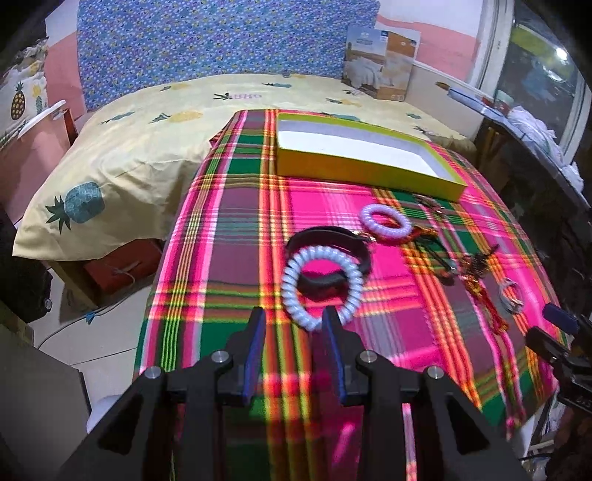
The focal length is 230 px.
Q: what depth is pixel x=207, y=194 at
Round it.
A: 21 cm
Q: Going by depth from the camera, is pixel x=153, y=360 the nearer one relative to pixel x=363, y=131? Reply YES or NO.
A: YES
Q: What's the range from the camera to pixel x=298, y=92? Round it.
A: 88 cm
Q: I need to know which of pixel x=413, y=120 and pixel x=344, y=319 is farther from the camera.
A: Pixel x=413, y=120
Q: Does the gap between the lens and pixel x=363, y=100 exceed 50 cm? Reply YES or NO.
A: YES
